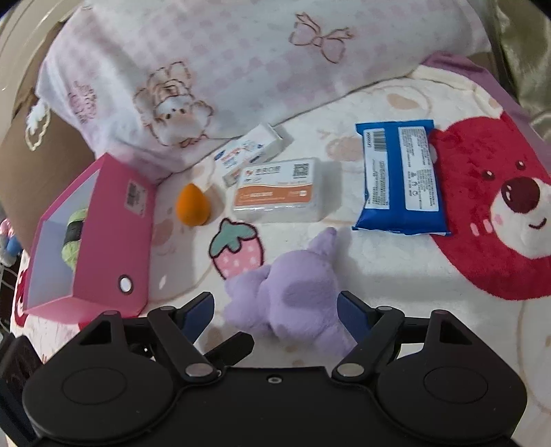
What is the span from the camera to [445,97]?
0.718ft

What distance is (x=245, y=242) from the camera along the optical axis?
10.43 inches

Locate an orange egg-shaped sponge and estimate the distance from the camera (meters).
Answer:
(192, 205), 0.281 meters

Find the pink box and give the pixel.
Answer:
(114, 241)

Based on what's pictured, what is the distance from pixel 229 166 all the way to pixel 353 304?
0.227 meters

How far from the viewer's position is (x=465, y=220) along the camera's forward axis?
6.81 inches

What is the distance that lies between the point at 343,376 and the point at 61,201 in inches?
19.93

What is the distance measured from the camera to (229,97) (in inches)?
11.20

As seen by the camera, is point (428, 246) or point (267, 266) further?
point (267, 266)

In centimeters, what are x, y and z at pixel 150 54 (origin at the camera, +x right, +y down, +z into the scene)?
(-17.1, -25.4, 25.2)

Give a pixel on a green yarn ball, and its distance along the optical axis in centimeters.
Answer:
(74, 237), 32.8 centimeters

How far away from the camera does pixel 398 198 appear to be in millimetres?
194

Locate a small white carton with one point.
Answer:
(255,151)

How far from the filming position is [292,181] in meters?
0.233

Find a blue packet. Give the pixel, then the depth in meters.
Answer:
[399,179], 0.199 meters

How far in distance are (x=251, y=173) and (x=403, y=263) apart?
17.0 centimetres

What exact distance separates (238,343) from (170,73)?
13.08 inches

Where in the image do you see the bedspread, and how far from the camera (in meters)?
(396, 275), 0.187 meters

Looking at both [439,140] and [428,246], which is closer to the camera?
[428,246]

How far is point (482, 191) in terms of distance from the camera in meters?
0.171

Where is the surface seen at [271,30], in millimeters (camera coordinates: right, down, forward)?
(-4, -247, 229)

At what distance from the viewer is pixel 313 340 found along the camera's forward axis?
17.8cm

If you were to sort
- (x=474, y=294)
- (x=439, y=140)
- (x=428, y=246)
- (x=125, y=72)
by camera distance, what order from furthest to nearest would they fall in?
1. (x=125, y=72)
2. (x=439, y=140)
3. (x=428, y=246)
4. (x=474, y=294)
